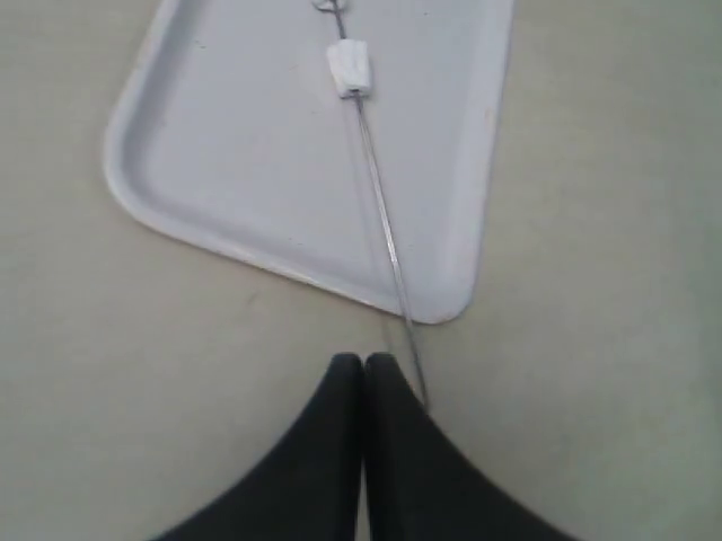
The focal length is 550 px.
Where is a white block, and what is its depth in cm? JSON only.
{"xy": [350, 64], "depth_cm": 29.6}
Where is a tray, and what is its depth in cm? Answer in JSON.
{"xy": [234, 151], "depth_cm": 25.4}
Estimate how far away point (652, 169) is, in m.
0.45
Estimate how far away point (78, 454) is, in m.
0.20
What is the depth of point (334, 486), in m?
0.07
